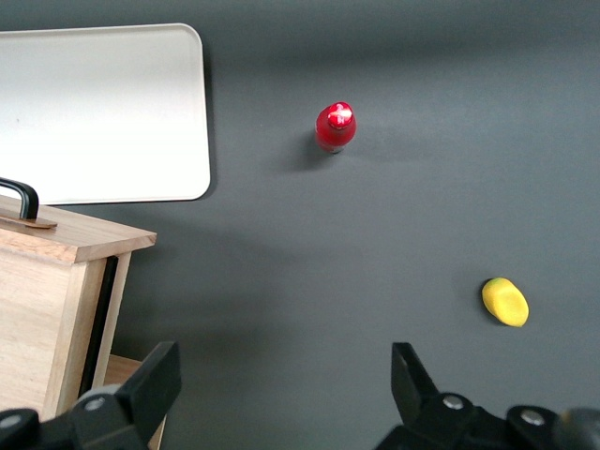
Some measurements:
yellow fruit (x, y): (503, 303)
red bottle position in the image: (335, 126)
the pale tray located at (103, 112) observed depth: 566 mm
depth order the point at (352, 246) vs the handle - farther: The point at (352, 246)
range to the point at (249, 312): 602 mm
